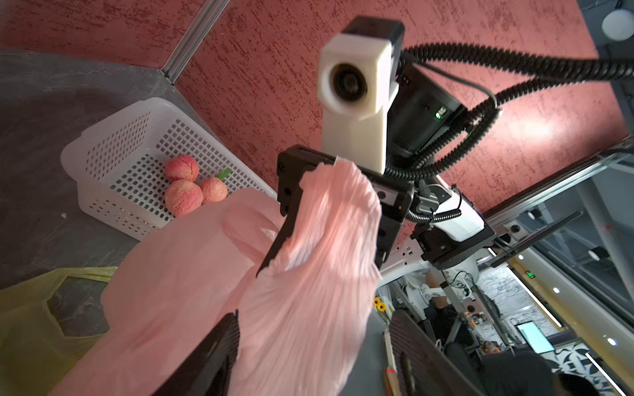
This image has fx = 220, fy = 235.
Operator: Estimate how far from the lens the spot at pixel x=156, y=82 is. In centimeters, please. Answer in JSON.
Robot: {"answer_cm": 61.7}
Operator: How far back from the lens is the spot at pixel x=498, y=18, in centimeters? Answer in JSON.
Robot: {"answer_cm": 57.1}
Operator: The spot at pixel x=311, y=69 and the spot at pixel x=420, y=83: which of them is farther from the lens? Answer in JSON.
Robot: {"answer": "spot at pixel x=311, y=69"}
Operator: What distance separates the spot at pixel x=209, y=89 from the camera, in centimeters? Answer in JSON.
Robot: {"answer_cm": 74.5}
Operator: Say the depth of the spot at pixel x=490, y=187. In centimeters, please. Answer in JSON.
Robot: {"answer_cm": 72.5}
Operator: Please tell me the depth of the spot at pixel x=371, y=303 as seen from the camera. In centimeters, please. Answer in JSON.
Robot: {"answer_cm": 10.9}
